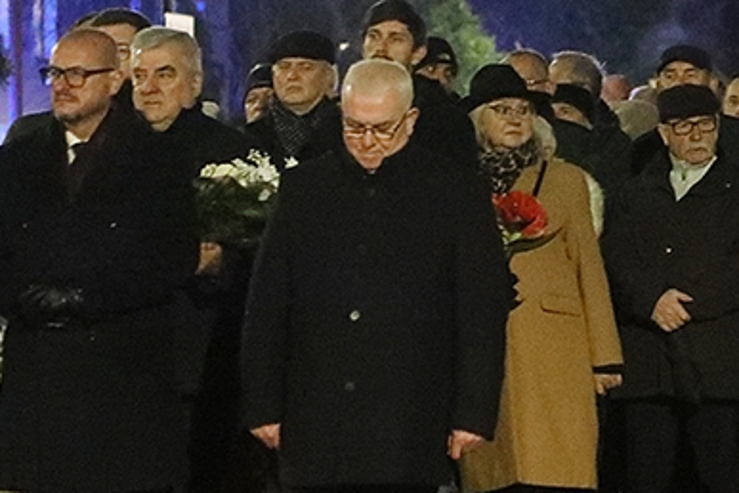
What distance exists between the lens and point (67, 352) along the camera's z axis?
29.3 ft

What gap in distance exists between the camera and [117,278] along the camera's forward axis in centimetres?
890

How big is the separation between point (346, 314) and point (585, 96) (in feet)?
14.1

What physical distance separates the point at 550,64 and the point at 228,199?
16.0 feet

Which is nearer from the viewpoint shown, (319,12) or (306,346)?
(306,346)

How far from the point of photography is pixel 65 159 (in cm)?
910

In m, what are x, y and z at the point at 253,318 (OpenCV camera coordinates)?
(-0.38, 0.23, 8.78)

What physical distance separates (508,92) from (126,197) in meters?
2.09

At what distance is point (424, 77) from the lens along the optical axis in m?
10.8

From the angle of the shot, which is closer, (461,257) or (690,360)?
(461,257)

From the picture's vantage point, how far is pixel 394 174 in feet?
28.8

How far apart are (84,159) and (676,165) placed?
321cm

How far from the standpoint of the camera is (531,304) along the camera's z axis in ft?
34.8

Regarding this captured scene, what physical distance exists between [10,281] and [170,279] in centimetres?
52

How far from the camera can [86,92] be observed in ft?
29.5

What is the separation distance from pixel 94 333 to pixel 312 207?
0.85 m

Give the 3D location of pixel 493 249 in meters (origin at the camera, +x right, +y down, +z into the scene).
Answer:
(0.41, 0.01, 8.83)

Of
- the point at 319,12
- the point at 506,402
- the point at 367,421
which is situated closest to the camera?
the point at 367,421

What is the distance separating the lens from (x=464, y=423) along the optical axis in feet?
28.7

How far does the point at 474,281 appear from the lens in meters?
8.76

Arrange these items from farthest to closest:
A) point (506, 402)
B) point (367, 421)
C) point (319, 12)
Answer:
1. point (319, 12)
2. point (506, 402)
3. point (367, 421)

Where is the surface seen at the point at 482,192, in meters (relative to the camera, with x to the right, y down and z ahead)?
(0.37, -0.18, 8.88)
